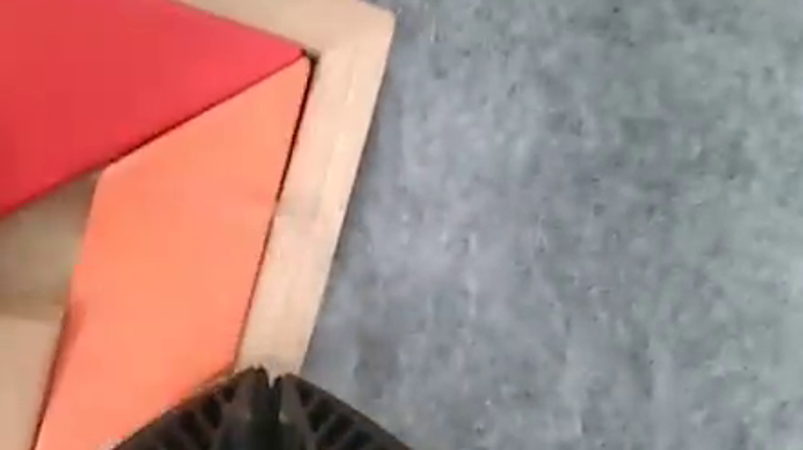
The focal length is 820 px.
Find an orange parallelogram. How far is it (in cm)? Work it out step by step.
Location: (171, 267)
Edge pixels: (78, 255), (250, 301)
Apparent span = sqrt((250 - 78)^2 + (301 - 255)^2) = 178 px
Real span: about 2.7 cm
Depth = focal length * real span / apparent span = 820 * 2.7 / 178 = 12.4 cm
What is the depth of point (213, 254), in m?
0.126
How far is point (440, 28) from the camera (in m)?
0.136
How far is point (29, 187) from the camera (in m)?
0.118
